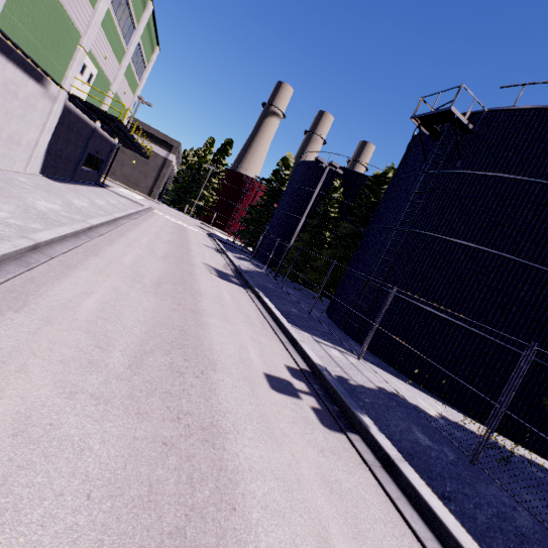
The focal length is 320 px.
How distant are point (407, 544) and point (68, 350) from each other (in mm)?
5318

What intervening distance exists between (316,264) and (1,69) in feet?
68.5

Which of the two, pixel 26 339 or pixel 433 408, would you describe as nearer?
pixel 26 339

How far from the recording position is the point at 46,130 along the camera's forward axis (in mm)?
18255

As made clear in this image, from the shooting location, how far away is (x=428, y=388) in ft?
41.7

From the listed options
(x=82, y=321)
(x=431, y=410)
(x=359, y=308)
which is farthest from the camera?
(x=359, y=308)

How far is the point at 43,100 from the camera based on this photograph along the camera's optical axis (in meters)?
16.9

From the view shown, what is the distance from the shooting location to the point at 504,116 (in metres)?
13.3

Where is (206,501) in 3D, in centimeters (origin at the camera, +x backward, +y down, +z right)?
(-347, 237, -70)

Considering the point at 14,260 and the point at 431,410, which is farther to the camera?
the point at 431,410

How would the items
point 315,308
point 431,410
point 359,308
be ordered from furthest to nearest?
point 315,308 > point 359,308 > point 431,410

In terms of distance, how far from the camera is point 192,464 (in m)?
3.86

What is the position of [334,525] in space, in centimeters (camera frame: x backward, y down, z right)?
(-395, 302, 74)

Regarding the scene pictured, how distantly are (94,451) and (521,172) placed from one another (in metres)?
15.8

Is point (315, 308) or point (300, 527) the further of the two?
point (315, 308)

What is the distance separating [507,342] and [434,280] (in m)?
3.45

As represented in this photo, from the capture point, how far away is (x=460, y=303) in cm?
1265

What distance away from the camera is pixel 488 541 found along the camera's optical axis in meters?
5.30

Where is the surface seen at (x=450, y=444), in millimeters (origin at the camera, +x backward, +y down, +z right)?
(-8078, 4284, 4465)

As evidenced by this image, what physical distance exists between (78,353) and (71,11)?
1869 centimetres

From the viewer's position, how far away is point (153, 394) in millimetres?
4805

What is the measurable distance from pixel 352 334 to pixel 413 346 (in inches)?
129

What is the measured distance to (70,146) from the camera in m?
23.0
